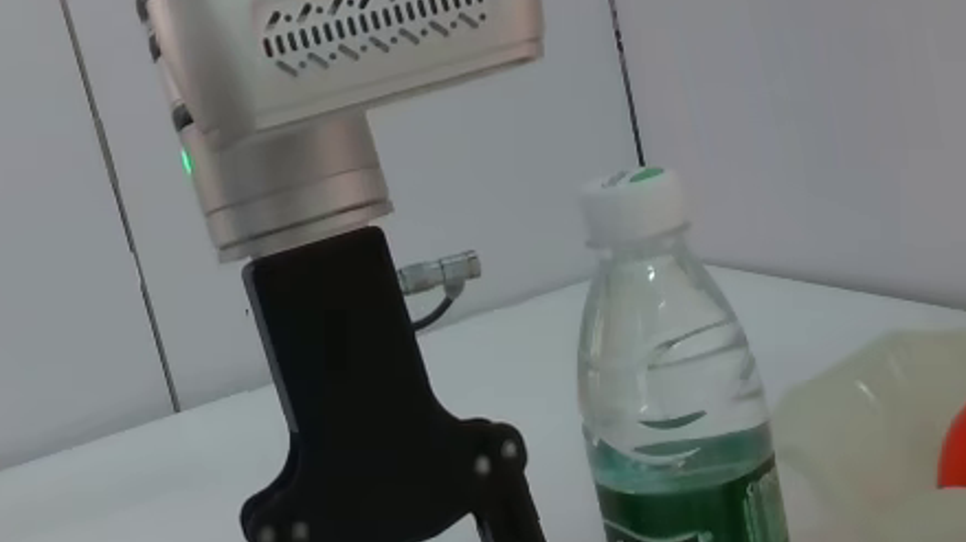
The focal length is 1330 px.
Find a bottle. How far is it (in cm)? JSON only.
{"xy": [679, 475], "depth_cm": 41.6}
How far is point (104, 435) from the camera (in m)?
0.952
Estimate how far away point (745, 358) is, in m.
0.425
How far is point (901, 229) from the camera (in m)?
0.847
